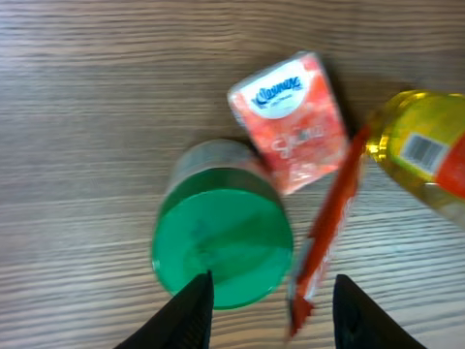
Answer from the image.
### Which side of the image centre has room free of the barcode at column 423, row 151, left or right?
left

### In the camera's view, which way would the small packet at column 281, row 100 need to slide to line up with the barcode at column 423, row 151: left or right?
right

